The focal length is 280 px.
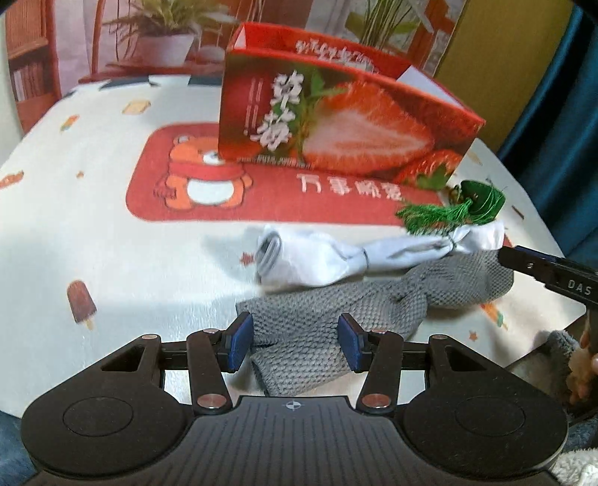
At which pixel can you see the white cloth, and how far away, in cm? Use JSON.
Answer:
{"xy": [336, 254], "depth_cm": 21.1}

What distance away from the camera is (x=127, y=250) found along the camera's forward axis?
7.92 inches

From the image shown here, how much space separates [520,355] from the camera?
0.22 m

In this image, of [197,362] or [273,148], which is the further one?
[273,148]

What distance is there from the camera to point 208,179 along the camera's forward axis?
0.883 ft

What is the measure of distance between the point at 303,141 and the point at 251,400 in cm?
26.9

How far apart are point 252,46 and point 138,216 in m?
0.33

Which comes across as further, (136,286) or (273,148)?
(273,148)

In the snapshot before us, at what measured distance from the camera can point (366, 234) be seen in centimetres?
27.3

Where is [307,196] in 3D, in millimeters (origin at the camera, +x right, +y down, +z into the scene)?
(13, -57, 285)

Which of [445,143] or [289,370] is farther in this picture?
[445,143]

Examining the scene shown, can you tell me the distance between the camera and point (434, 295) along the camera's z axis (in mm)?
205

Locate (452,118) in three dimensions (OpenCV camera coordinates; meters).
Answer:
(0.181, -0.153, 0.256)

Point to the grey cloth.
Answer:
(336, 314)

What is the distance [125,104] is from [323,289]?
417 millimetres

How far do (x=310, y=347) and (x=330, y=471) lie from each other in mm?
116

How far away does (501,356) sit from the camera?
0.22 m

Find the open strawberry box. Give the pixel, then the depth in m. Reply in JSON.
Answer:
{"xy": [336, 123], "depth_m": 0.264}

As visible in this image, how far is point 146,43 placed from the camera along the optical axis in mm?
455

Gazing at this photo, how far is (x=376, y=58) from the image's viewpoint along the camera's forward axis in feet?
1.25
